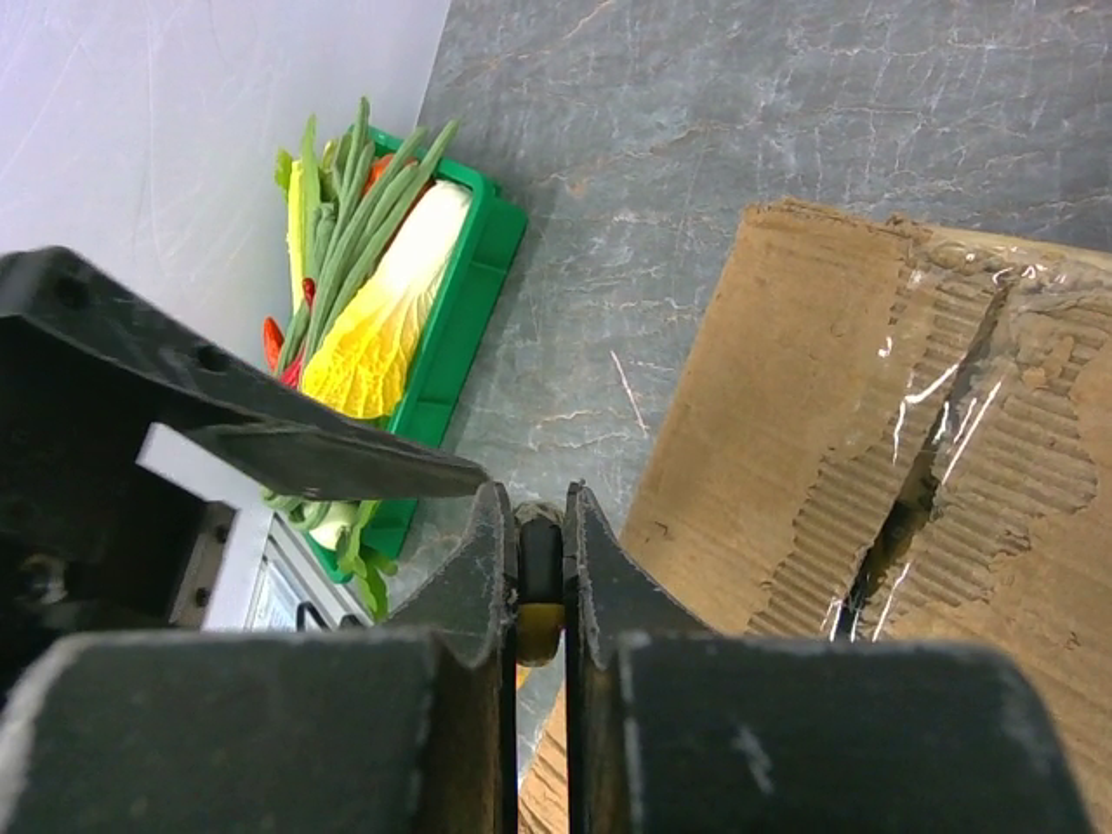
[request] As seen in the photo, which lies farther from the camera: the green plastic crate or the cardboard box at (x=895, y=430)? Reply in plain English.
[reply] The more distant is the green plastic crate.
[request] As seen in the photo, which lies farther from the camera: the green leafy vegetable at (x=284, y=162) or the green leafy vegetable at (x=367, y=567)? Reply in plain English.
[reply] The green leafy vegetable at (x=284, y=162).
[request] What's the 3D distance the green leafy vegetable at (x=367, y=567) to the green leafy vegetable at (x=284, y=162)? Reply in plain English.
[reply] ~38.1 cm
